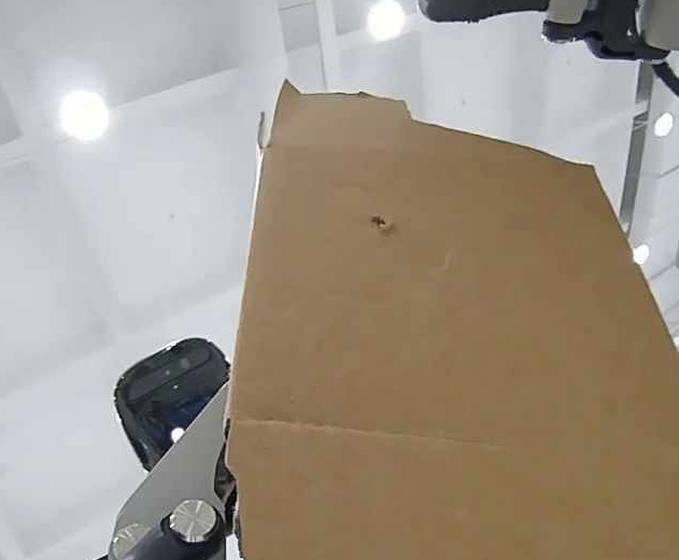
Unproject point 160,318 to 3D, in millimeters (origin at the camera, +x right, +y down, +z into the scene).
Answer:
(-1547, 308, 4174)

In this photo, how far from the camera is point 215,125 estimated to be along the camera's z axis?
3.948 metres

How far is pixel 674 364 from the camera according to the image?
94 millimetres

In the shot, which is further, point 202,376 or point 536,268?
point 202,376

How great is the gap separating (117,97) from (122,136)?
255 millimetres

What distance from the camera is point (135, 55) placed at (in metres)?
3.596

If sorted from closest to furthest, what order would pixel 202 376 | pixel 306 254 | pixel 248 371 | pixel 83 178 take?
pixel 248 371, pixel 306 254, pixel 202 376, pixel 83 178

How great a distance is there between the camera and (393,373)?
3.23 inches

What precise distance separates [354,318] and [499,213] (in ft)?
0.160

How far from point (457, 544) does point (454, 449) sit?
0.014 m

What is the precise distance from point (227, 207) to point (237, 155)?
39.5cm

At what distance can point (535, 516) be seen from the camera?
6.7 cm

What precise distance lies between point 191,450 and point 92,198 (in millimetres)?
4151

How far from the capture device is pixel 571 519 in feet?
0.224

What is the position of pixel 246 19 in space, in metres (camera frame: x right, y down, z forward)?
(-0.680, -1.769, 3.751)

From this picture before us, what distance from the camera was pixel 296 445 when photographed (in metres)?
0.069

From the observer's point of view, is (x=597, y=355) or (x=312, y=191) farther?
(x=312, y=191)

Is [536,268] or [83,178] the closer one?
[536,268]

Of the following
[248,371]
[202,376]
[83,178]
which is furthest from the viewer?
[83,178]

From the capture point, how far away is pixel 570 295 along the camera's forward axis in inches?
4.12

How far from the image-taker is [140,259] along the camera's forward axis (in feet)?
13.133

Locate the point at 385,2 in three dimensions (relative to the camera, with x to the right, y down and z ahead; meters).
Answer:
(0.277, -1.958, 4.040)

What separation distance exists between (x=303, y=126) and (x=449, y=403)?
0.282 ft
